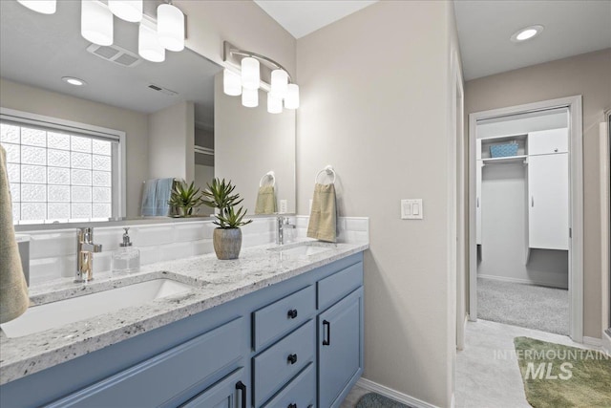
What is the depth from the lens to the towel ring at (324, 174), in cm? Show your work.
Edges: (315, 176), (335, 176)
Real size parallel to the image plane ≈ 14.1 cm
Size in the image = 335 - 315 = 20 px
Focal length ≈ 280 px
Distance from the camera = focal length × real size / size in the image = 280 × 14.1 / 20 = 197.4 cm
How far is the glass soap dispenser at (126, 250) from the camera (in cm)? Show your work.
Edges: (126, 227), (126, 273)
Real size parallel to the image plane ≈ 17.8 cm
Size in the image = 273 - 227 = 46 px
Distance from the camera = focal length × real size / size in the image = 280 × 17.8 / 46 = 108.3 cm
